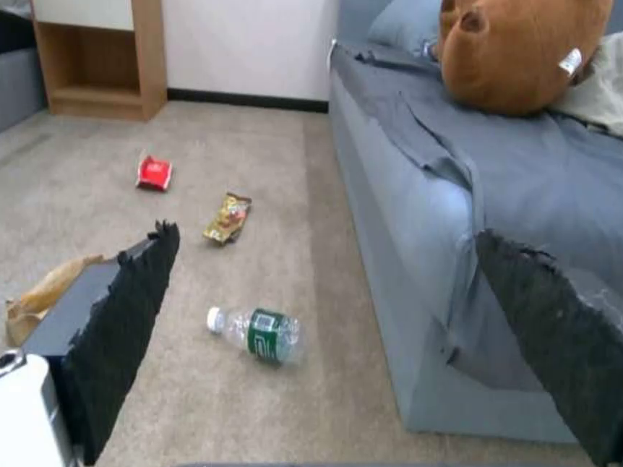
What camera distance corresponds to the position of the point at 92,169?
1.100 metres

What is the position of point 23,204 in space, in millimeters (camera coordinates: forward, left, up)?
(899, 762, 57)

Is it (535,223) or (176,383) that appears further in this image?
(176,383)

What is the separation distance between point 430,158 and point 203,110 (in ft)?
4.835

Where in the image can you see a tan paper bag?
[43, 301]

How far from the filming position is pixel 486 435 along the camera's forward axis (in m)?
0.536

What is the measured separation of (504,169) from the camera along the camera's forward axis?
15.69 inches

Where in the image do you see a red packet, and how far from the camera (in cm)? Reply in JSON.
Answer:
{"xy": [155, 173], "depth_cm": 104.5}

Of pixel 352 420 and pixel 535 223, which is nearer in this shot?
pixel 535 223

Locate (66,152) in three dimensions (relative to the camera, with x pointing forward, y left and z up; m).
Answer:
(1.182, 0.848, 0.211)

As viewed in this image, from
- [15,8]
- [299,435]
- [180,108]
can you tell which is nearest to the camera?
[299,435]

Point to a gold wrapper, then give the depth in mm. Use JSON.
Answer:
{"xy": [227, 217], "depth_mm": 937}

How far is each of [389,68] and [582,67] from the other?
15.96 inches

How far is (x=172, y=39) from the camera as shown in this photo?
1.660 meters

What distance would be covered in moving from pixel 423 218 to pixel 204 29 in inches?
61.32

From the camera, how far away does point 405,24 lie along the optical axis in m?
1.208

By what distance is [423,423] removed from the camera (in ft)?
1.714

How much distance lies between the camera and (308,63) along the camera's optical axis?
1.744m

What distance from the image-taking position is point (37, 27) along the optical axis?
52.53 inches

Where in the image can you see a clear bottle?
(259,334)

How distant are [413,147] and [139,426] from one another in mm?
486
